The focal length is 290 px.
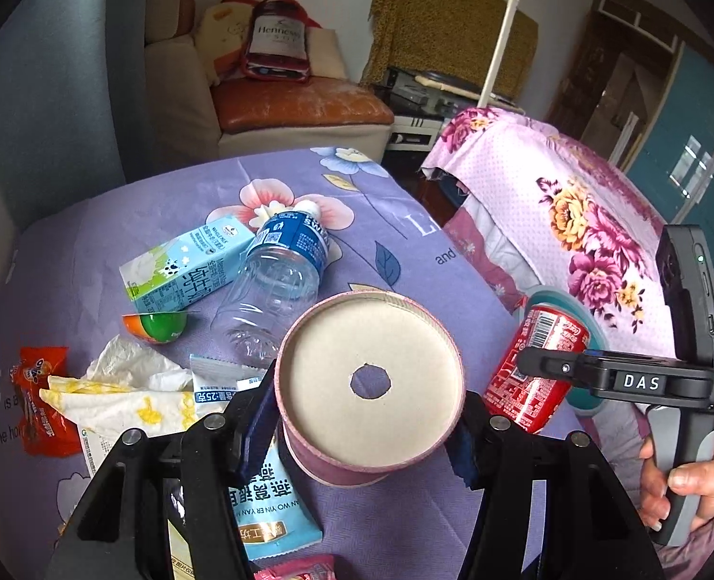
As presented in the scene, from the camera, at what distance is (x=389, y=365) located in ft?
0.298

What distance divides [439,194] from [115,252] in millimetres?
841

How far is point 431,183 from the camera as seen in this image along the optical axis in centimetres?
87.0

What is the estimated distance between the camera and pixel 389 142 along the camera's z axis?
4.311ft

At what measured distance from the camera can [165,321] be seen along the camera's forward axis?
7.06 inches

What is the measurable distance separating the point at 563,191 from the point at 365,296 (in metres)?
0.600

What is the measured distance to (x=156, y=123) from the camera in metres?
0.579

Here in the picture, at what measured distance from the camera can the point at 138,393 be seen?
0.128 metres

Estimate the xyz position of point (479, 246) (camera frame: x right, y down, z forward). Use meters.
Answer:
(0.316, -0.114, 0.708)

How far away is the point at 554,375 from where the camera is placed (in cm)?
14.3

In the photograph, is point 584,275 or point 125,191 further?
point 584,275

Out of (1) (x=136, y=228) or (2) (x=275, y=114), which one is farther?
(2) (x=275, y=114)

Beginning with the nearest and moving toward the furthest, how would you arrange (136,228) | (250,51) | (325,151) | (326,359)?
(326,359)
(136,228)
(325,151)
(250,51)

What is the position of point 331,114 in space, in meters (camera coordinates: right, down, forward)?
(-0.085, -0.589, 0.853)

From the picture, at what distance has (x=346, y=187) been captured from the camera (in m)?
0.376

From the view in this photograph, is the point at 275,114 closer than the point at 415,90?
Yes

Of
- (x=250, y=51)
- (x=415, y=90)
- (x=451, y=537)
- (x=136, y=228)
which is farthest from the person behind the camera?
(x=415, y=90)

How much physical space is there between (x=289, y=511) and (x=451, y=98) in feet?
5.952

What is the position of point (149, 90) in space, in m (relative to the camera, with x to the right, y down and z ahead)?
(-0.546, -0.530, 0.489)

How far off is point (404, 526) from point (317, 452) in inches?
5.96

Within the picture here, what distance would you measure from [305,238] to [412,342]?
0.487ft

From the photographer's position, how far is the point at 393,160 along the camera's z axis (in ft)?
4.629

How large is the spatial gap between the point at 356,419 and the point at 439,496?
15.7cm
